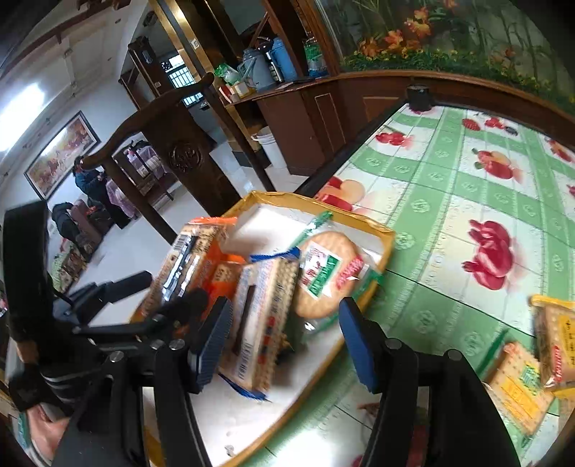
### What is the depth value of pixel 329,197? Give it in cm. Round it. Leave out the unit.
28

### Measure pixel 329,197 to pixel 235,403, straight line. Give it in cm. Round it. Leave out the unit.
25

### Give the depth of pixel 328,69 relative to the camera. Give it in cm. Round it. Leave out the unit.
99

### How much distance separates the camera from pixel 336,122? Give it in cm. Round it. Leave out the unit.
123

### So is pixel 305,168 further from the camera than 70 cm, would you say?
yes

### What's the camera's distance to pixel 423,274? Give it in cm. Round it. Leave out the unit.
17

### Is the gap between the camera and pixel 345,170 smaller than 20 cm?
no

